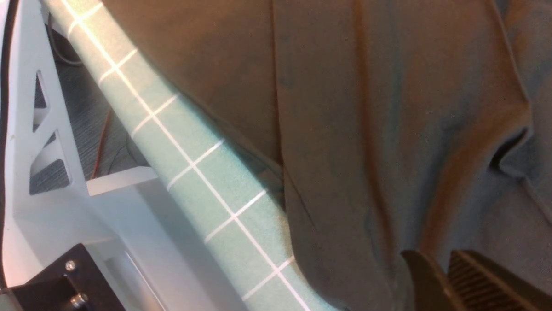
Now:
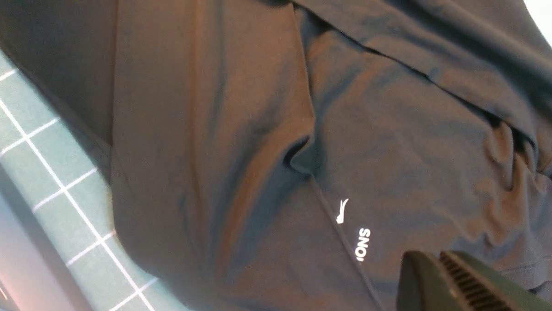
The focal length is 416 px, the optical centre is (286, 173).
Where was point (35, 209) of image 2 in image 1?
[207, 240]
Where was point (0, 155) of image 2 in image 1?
[170, 186]
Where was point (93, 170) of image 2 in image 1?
[262, 193]
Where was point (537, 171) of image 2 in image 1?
out of view
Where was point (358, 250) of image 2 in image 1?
out of view
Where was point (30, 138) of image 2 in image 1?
[196, 165]
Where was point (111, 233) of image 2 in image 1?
[287, 261]
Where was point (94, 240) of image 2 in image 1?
[270, 271]
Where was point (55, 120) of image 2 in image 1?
[220, 143]
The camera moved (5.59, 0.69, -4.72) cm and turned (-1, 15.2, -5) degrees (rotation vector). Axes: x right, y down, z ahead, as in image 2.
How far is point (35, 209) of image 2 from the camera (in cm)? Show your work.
In image 1: (207, 240)
Lens distortion: small
With the camera's turn undone = (207, 240) rotated by (1, -15.2, 5) degrees = (78, 226)
Parallax in x = 78 - 35 = 43 px
Pixels from centre = 78 - 286 = -208 px
Depth = (focal length · move right - pixels from centre · move ahead) / parallax = (416 · 5.59 - (-208) · (-4.72)) / 43 = (2325.44 - 981.76) / 43 = 1343.68 / 43 = 31.2 cm
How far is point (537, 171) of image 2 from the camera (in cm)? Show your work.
In image 1: out of view, so can't triangulate
Estimated depth ≈ 38.5 cm
